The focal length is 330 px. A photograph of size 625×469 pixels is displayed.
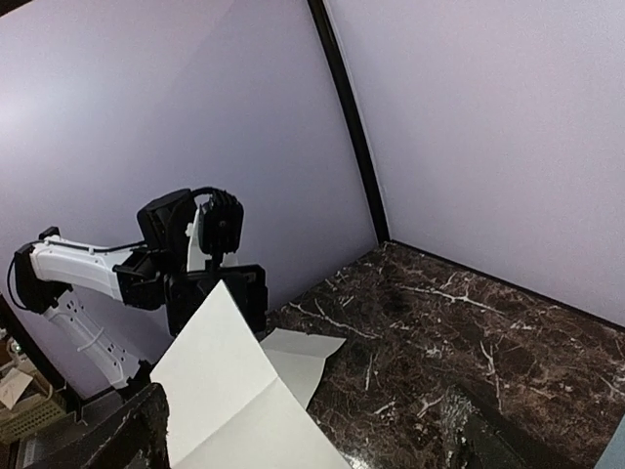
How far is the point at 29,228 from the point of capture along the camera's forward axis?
1.825 ft

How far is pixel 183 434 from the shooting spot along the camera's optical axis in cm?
19.9

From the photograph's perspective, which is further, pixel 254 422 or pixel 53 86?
pixel 53 86

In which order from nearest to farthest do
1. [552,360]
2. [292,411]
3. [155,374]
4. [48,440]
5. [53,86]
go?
[292,411] < [155,374] < [552,360] < [53,86] < [48,440]

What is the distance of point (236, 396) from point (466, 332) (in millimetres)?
527

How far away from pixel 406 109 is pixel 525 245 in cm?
40.6

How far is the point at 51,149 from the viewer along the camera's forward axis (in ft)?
1.801

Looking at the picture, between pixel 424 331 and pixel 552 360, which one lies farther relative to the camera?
pixel 424 331

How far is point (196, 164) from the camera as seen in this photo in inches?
28.42

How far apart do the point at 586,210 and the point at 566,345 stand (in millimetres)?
239

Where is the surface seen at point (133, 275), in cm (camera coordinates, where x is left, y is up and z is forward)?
(20.8, -4.9, 37.3)

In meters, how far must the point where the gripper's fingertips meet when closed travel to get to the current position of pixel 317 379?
0.544

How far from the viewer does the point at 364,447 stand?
0.441 metres

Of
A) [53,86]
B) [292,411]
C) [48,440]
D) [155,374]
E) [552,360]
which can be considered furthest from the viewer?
[48,440]

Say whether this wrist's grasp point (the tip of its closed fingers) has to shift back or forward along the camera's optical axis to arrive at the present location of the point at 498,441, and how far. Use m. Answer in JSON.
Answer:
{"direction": "back", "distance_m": 0.035}

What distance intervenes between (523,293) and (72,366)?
106.9 cm

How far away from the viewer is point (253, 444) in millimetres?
174

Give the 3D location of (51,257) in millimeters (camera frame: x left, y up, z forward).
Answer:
(367, -32, 392)

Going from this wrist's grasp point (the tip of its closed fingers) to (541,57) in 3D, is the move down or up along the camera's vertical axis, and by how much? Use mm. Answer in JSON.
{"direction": "up", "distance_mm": 338}

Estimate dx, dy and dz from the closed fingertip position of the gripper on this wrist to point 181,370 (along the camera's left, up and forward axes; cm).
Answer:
(9.6, -5.4, 14.2)

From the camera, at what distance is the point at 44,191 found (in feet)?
1.839

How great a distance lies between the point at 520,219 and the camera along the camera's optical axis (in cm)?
57.5

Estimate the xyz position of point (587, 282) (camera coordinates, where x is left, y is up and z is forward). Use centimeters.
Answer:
(-54.2, -9.1, 47.5)

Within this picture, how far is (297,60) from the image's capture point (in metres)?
0.781

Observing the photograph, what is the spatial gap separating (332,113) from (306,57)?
0.171 metres

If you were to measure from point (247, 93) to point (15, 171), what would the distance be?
1.848ft

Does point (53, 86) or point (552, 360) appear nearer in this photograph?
point (552, 360)
